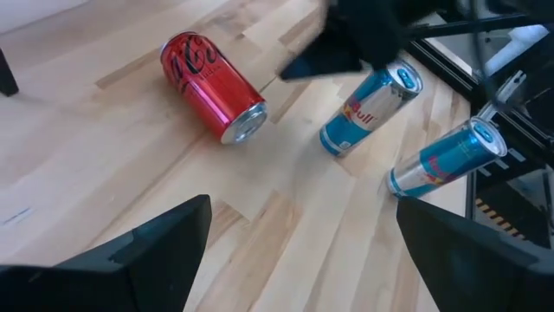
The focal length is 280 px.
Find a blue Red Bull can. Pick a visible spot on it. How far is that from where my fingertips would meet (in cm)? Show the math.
Where the fingertips would meet: pixel (305, 207), depth ≈ 11.0 cm
Blue Red Bull can: pixel (470, 146), depth ≈ 29.8 cm
Forward = object depth - fingertip depth = 29.8 - 11.0 = 18.8 cm
Right of the fingertips ≈ 19.5 cm
Down from the fingertips ≈ -3.2 cm
Total distance = sqrt(forward^2 + right^2 + down^2) = sqrt(18.8^2 + 19.5^2 + (-3.2)^2) = 27.3 cm
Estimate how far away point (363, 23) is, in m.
0.180
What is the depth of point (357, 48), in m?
0.219
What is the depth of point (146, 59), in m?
0.333
